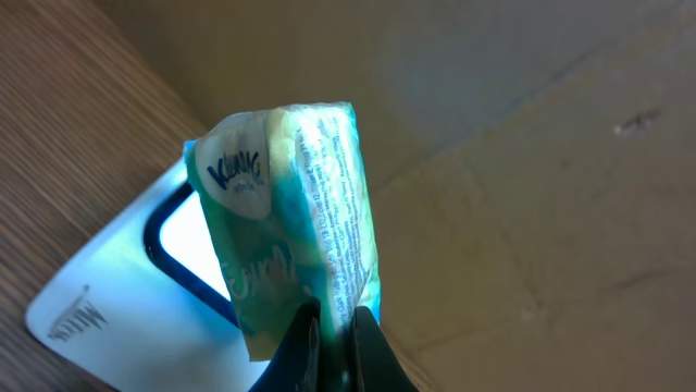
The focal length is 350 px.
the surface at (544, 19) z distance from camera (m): 0.182
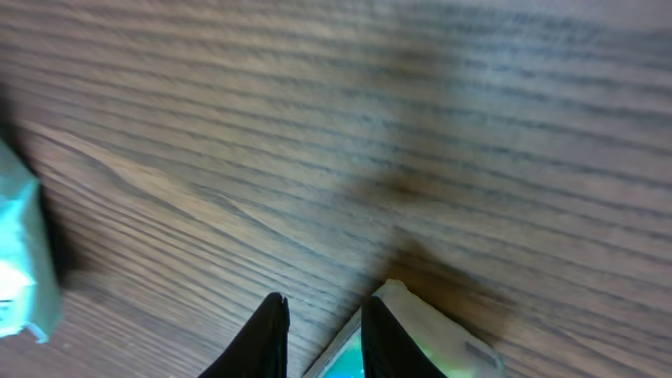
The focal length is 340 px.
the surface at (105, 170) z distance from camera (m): 0.152
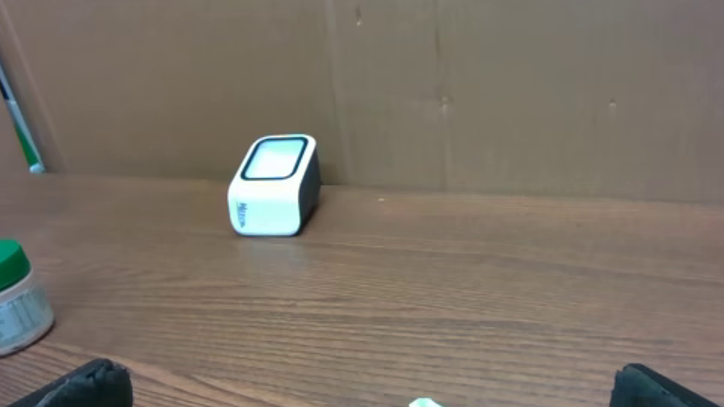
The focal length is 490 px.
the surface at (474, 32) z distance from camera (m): 0.560
